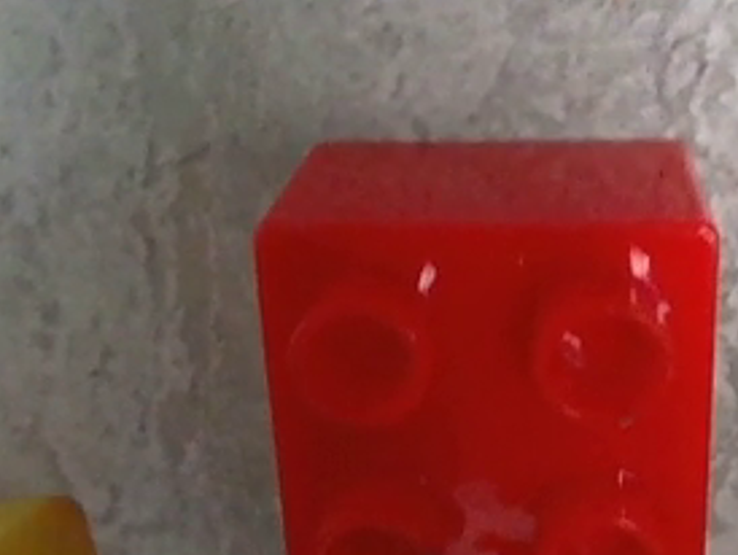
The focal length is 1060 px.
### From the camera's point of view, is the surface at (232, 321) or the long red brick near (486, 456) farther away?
The farther one is the surface at (232, 321).

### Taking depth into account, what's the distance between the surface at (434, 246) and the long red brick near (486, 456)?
Just about 0.6 inches.

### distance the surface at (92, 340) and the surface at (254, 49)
They're about 1.3 inches apart.

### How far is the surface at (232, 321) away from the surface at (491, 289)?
I get 1.3 inches.

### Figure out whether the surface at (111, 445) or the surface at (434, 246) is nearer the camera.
The surface at (434, 246), by the look of it.

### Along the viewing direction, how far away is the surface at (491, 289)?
2.8 inches.

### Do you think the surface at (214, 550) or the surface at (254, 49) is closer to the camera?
Going with the surface at (254, 49).

